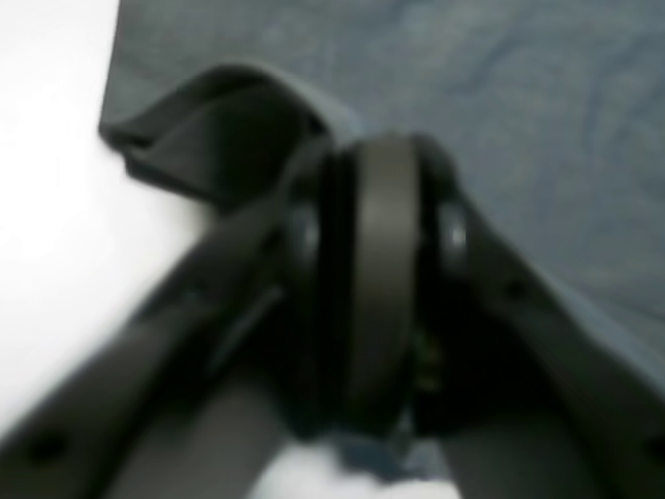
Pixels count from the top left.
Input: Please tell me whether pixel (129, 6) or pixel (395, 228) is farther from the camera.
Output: pixel (129, 6)
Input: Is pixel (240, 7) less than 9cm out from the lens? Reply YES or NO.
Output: NO
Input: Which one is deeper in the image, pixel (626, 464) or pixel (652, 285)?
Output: pixel (652, 285)
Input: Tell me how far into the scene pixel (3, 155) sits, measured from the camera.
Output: 15.9cm
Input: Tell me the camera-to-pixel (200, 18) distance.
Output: 17.2cm
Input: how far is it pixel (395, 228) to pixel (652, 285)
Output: 16.9cm
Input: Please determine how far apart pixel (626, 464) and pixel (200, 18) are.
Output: 14.4cm
